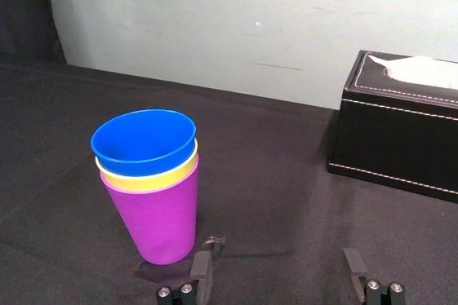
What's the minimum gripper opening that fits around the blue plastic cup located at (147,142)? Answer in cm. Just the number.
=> 5.9
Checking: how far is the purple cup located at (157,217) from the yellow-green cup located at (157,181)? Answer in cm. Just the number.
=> 3.0
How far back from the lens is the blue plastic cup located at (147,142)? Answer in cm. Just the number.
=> 22.8
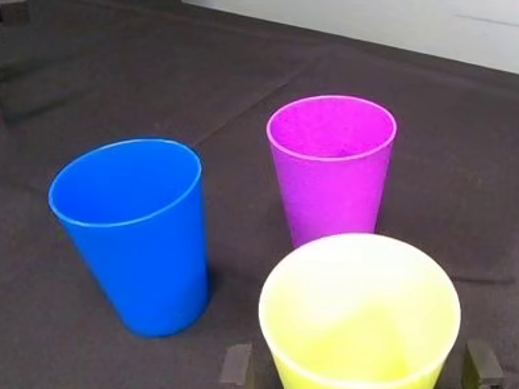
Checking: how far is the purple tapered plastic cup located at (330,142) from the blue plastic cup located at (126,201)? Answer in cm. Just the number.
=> 11.4
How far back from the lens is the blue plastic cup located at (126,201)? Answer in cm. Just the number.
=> 25.8
